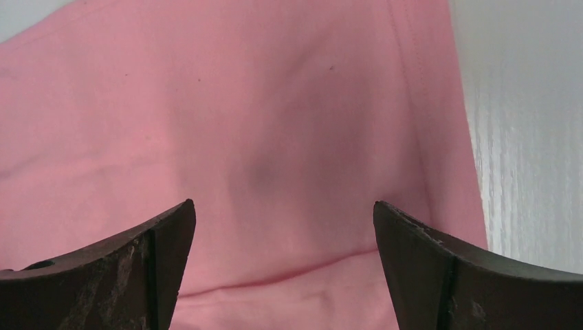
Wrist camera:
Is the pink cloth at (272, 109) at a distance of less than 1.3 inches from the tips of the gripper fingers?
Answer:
No.
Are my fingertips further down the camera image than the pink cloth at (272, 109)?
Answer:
Yes.
